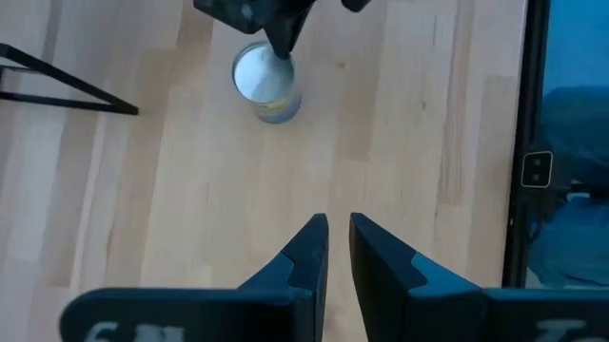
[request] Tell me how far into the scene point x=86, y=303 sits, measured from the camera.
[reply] 3.6 cm.
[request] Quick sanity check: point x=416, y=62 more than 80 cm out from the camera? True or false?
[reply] False.
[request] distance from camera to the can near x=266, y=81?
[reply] 31.8 cm.
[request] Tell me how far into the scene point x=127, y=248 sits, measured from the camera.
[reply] 41.0 cm.
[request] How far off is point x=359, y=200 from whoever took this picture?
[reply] 40.6 cm.
